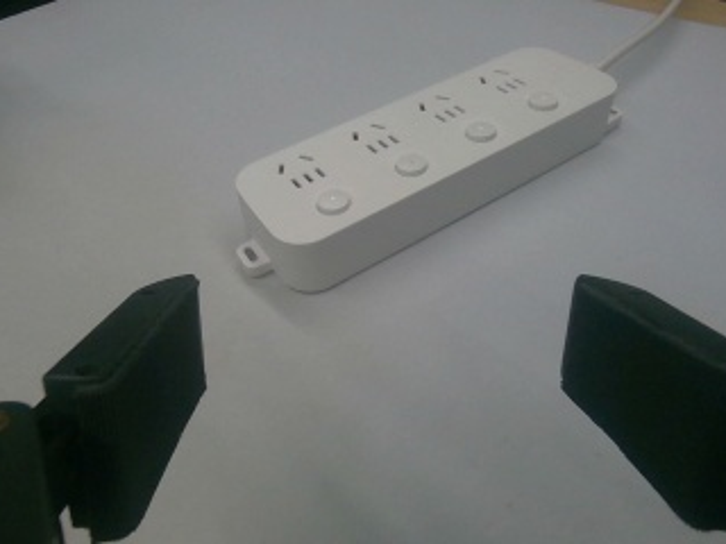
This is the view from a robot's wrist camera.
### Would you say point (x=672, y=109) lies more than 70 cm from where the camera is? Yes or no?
No

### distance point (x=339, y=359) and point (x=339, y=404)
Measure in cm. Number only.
2.0

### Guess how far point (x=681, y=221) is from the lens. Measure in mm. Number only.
243

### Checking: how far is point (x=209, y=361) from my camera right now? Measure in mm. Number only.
201

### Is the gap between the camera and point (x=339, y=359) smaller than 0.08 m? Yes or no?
No

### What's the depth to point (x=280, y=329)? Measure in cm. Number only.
21.1

